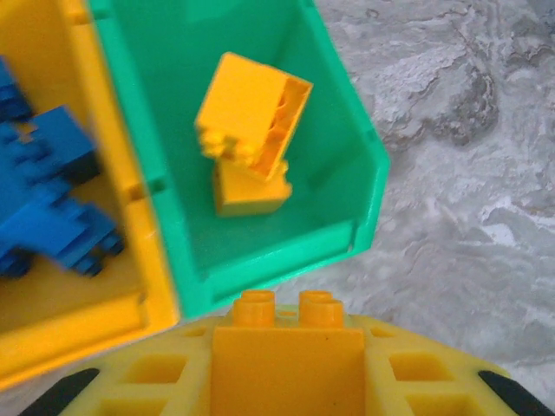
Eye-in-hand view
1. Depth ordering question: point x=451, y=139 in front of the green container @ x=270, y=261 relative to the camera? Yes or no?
no
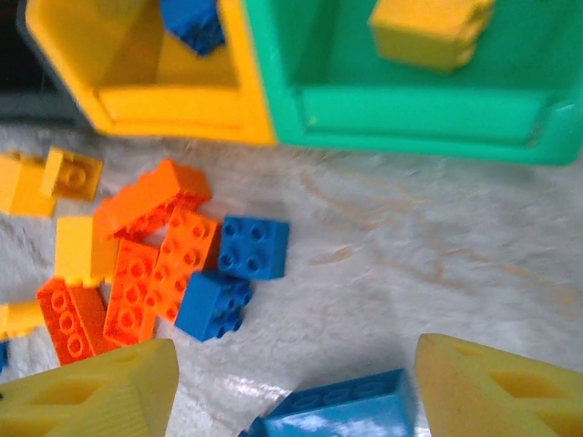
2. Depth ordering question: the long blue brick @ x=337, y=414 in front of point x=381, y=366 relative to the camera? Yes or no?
yes
